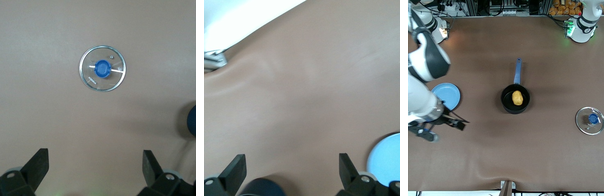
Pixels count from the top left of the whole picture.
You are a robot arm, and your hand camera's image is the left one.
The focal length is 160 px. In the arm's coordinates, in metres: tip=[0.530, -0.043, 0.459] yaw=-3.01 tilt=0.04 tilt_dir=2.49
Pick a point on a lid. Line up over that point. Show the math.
Lid: pixel (102, 68)
Going straight down, the gripper lands at: (100, 101)
Error right in the picture ≈ 0.012 m
Error up in the picture ≈ 0.119 m
Picture right, in the arm's axes = (cos(yaw), sin(yaw)) = (cos(-3.01), sin(-3.01)) = (-0.991, -0.131)
Picture up, in the arm's axes = (-sin(yaw), cos(yaw)) = (0.131, -0.991)
Move = error right × picture right + error up × picture up = 0.012 × (-0.991, -0.131) + 0.119 × (0.131, -0.991) = (0.004, -0.120) m
Goal = tip + move = (0.530, -0.043) + (0.004, -0.120) = (0.534, -0.163) m
Distance to move = √(0.004² + (-0.120)²) = 0.120 m
Lined up already (within 0.02 m)? 0.120 ≥ 0.02, so no
